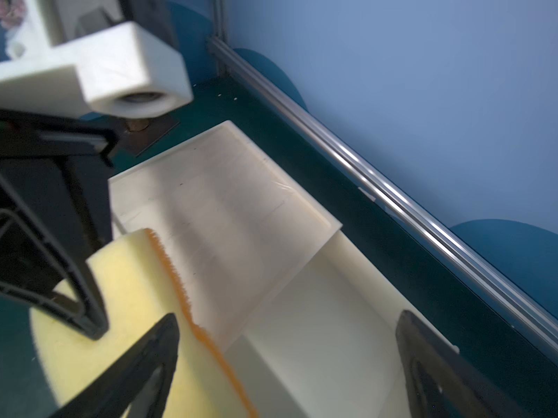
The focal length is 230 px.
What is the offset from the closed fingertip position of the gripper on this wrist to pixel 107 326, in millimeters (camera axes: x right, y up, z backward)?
(-98, -15, -38)

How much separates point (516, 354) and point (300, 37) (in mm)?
718

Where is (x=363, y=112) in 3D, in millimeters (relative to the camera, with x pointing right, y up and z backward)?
(177, 189, -480)

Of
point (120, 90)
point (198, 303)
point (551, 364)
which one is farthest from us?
point (551, 364)

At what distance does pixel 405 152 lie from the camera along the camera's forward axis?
17.94 inches

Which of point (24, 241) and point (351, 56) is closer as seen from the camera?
point (24, 241)

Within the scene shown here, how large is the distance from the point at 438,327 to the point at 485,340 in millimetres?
88

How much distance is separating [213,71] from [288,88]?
29.1 cm

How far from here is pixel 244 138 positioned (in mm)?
313

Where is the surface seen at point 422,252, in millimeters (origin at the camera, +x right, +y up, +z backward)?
(311, -87, -509)

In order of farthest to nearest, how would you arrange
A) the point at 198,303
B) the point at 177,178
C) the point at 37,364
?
the point at 37,364 > the point at 177,178 > the point at 198,303

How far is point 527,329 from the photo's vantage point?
0.404 meters

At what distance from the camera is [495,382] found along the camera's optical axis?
40.3cm

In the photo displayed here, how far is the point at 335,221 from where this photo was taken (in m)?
0.272

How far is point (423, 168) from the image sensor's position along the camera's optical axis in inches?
17.52

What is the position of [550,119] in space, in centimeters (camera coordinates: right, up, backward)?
(34.5, 10.5, -28.6)

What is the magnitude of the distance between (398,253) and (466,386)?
49.5 centimetres

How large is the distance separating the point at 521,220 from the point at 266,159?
16.18 inches

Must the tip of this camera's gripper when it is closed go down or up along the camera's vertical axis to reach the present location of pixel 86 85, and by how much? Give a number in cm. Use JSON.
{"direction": "up", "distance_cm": 8.9}

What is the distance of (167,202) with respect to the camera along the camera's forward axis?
0.838 ft

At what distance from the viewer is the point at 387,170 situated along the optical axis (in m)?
0.506

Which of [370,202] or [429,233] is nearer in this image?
[429,233]

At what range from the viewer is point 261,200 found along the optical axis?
27.1 centimetres

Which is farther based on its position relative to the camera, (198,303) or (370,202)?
(370,202)

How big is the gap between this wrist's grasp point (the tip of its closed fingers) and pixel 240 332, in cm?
12.1

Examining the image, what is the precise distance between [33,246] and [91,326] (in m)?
0.050

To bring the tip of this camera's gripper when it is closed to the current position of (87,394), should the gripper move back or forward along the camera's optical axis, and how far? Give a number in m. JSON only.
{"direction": "back", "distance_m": 0.034}
